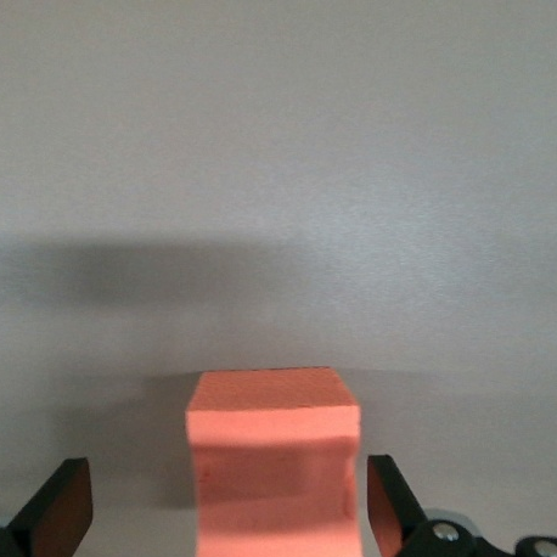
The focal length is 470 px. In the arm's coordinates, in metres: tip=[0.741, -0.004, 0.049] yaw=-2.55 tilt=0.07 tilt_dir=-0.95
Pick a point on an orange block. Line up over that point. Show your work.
Orange block: pixel (274, 474)
Going straight down, the gripper lands at: (229, 465)
Gap right in the image ≈ 0.016 m
Gap up in the image ≈ -0.003 m
Image right, in the arm's axes = (cos(yaw), sin(yaw)) = (cos(-2.55), sin(-2.55)) = (-0.830, -0.558)
Image up, in the arm's axes = (-sin(yaw), cos(yaw)) = (0.558, -0.830)
Move = gap right × image right + gap up × image up = 0.016 × (-0.830, -0.558) + (-0.003) × (0.558, -0.830) = (-0.015, -0.006) m
Goal = tip + move = (0.741, -0.004) + (-0.015, -0.006) = (0.726, -0.010) m
Length of the move = √((-0.015)² + (-0.006)²) = 0.016 m
Lined up before the move (within 0.02 m)? 0.016 < 0.02, so yes
